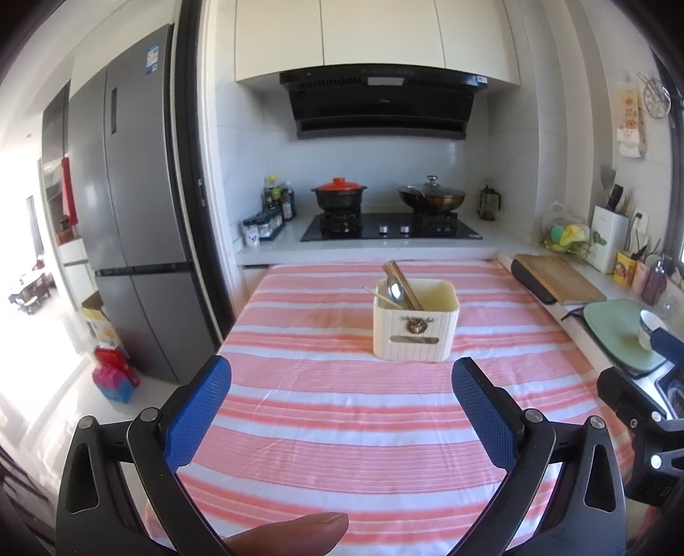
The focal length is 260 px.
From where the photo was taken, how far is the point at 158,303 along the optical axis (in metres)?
1.042

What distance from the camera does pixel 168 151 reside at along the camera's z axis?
72.3cm

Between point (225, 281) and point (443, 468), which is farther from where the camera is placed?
point (225, 281)

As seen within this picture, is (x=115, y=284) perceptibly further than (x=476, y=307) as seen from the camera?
Yes

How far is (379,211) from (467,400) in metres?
1.417

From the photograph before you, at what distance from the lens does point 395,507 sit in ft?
0.820

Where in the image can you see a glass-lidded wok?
[432,197]

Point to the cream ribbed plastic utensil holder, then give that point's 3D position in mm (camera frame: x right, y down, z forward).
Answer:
(415, 325), at (137, 76, 459)

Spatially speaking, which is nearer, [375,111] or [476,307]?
[476,307]

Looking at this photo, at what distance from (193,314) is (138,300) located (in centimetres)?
37.5

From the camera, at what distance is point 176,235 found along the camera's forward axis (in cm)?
87.9

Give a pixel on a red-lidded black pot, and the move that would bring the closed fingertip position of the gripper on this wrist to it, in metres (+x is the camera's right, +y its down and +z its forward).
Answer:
[339, 194], offset (-0.001, -0.407, 0.945)

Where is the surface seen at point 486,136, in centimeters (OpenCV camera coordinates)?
(83.6, -83.4, 116.3)

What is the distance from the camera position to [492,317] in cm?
59.8

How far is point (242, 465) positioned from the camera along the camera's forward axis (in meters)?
0.312

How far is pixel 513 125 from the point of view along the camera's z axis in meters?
0.895

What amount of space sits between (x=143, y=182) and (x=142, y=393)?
127.7 centimetres

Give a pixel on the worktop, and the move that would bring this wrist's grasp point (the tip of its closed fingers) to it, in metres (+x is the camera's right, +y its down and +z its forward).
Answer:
[342, 427], offset (0.004, 0.199, 0.251)

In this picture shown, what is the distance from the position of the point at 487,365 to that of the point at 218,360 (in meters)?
0.525

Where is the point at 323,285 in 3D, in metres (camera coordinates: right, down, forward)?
(-0.049, 0.009, 0.804)

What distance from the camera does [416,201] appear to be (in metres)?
1.051
